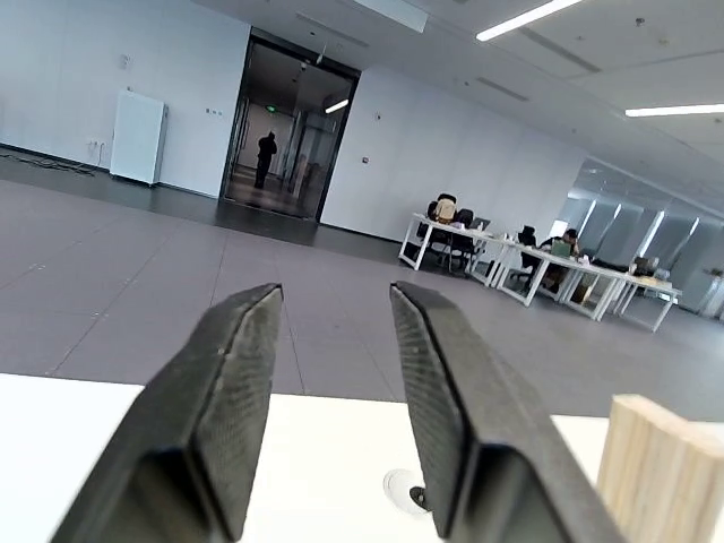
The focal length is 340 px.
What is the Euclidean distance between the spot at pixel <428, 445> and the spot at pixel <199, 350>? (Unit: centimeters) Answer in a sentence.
The distance from the spot at pixel <428, 445> to the spot at pixel <199, 350> is 4.9 centimeters.

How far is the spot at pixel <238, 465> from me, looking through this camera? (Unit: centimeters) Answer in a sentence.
The spot at pixel <238, 465> is at a depth of 6.9 centimeters.

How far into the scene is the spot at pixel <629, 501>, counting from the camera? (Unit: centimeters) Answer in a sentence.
The spot at pixel <629, 501> has a depth from the camera of 23.8 centimeters.

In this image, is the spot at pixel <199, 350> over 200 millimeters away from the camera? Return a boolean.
false

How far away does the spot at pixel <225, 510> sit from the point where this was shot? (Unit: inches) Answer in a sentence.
The camera sees the spot at pixel <225, 510> at a depth of 2.6 inches.

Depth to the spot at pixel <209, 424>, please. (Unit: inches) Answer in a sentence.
The camera is separated from the spot at pixel <209, 424> by 2.4 inches.

